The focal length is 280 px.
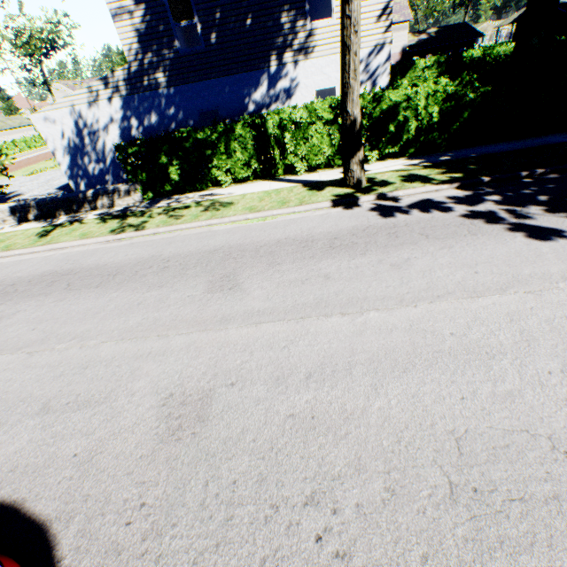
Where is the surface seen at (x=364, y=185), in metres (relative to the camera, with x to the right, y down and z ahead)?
(2.45, -2.96, 8.56)

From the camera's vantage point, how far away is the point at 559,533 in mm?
2146

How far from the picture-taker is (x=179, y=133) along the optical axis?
32.0 ft

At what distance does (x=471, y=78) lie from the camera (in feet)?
30.1

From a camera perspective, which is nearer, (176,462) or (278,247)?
(176,462)

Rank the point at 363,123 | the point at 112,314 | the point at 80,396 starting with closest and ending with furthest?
the point at 80,396
the point at 112,314
the point at 363,123

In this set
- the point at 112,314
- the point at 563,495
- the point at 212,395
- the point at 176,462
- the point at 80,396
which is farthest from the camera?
the point at 112,314

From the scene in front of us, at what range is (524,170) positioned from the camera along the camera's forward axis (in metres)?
7.59

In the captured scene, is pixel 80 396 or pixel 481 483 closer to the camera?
pixel 481 483

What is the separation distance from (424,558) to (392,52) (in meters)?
57.3

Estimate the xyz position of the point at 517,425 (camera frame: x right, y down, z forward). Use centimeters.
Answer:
(229, 139, 278)

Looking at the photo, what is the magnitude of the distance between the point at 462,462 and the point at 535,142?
37.5 ft

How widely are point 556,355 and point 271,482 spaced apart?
3.51 metres

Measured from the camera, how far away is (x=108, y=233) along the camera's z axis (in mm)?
8703

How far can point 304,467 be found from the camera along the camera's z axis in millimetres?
2775

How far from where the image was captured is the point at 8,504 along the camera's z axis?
2928 mm

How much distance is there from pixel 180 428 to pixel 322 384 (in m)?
1.74

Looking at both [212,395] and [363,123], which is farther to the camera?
[363,123]

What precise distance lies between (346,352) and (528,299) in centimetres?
276

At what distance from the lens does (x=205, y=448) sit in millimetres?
3070

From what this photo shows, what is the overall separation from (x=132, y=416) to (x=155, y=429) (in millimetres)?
417

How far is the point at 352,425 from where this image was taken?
9.91ft

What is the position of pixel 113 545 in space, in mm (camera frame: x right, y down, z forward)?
(-1505, 2323, 2516)
